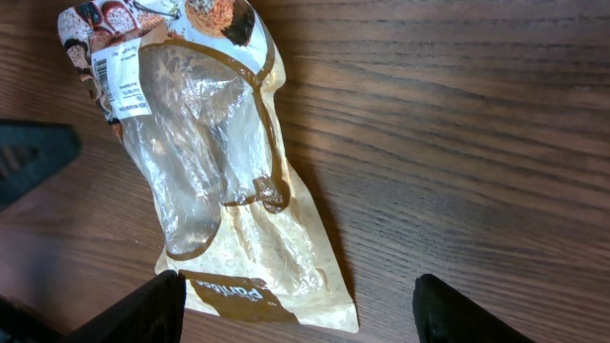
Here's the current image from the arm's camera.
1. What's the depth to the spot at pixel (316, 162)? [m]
0.174
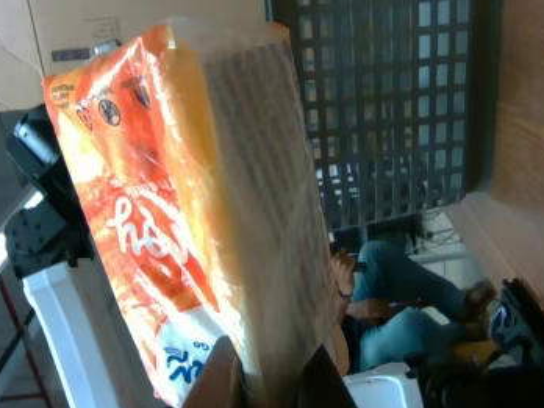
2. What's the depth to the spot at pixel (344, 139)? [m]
0.615
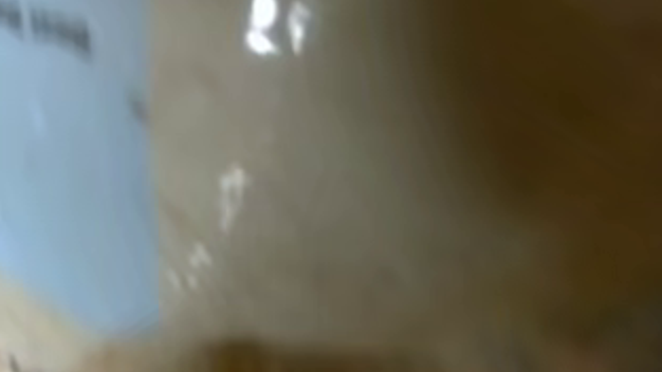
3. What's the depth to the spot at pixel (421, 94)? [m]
0.091
